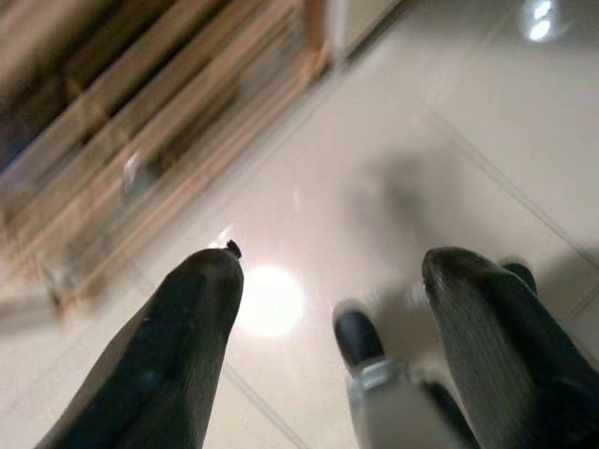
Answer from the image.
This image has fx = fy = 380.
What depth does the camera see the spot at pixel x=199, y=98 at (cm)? 47.5 cm
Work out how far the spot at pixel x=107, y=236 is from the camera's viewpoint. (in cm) 62.2 cm
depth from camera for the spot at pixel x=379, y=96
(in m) 0.688 m
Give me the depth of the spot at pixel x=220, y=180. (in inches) 26.6 in
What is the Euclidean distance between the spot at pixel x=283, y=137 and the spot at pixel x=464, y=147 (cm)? 32.6 cm
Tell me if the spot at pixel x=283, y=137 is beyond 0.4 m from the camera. yes
